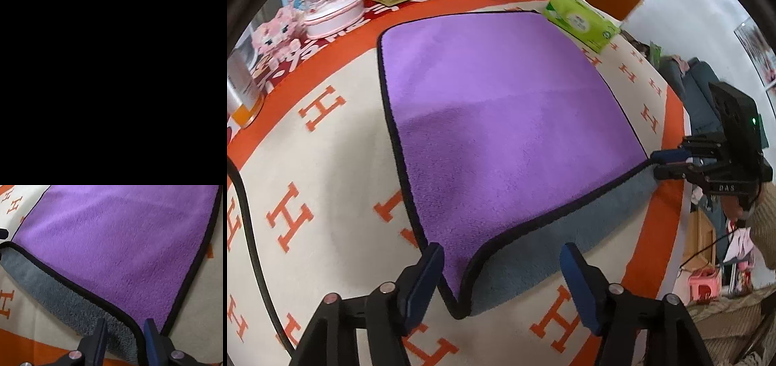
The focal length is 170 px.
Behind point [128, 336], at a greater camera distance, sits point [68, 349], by 41 mm.
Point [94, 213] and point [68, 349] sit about 163 mm from each other.
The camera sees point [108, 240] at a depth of 178 mm.
